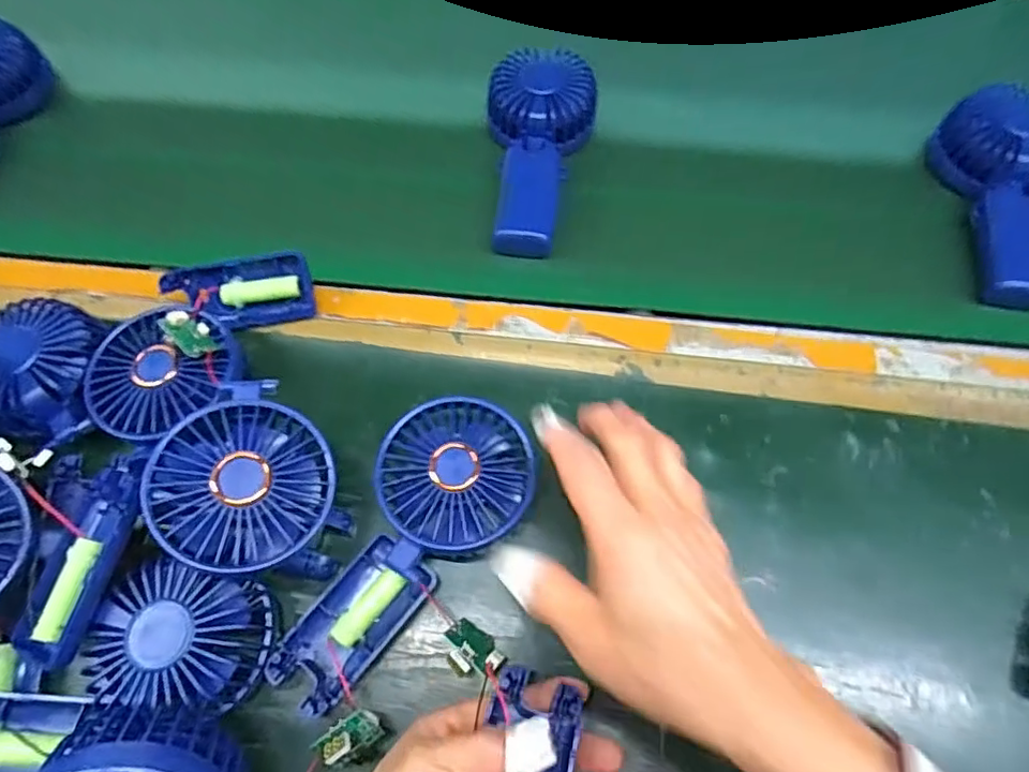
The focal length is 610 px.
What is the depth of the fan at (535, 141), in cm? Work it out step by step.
Edge pixels: (539, 49), (539, 259)
Actual size ≈ 15.7 cm
Apparent size = 259 - 49 = 210 px
Distance from the camera = focal length × actual size / apparent size = 610 × 15.7 / 210 = 45.6 cm
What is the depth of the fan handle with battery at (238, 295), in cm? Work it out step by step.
Edge pixels: (160, 293), (309, 270)
Actual size ≈ 9.9 cm
Apparent size = √((309 - 160)² + (293 - 270)²) = 151 px
Distance from the camera = focal length × actual size / apparent size = 610 × 9.9 / 151 = 40.0 cm
